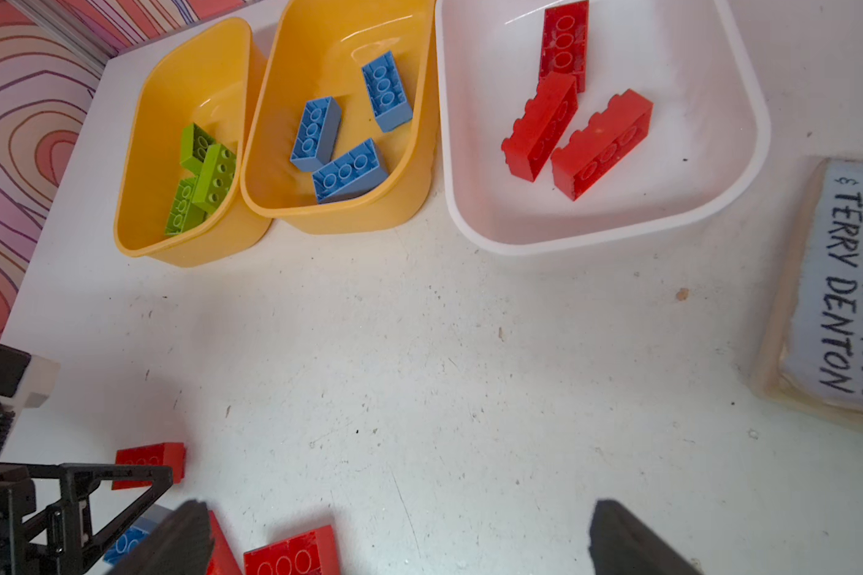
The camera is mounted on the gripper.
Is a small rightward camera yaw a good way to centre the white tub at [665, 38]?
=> yes
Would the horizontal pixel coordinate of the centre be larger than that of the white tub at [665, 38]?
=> no
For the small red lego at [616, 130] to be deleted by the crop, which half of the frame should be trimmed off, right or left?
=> right
